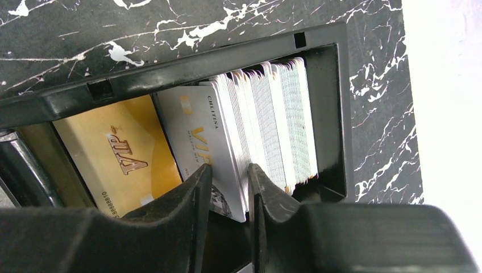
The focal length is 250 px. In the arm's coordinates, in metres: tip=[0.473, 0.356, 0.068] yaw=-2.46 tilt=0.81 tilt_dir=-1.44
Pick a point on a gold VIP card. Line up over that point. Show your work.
Gold VIP card: at (112, 137)
Where the gripper would land: (228, 168)
Gap right in the image ≈ -0.060 m
Gap up in the image ≈ 0.020 m
Image right, in the arm's axes = (cos(yaw), sin(yaw)) = (cos(-2.46), sin(-2.46)) = (-0.777, -0.630)
Image up, in the arm's axes = (-sin(yaw), cos(yaw)) = (0.630, -0.777)
Move = gap right × image right + gap up × image up = -0.060 × (-0.777, -0.630) + 0.020 × (0.630, -0.777) = (0.059, 0.022) m
New position = tip + move = (0.473, 0.356) + (0.059, 0.022) = (0.532, 0.378) m
Length of the move = √(0.059² + 0.022²) = 0.063 m
Lined up already (within 0.02 m)? 0.063 ≥ 0.02, so no
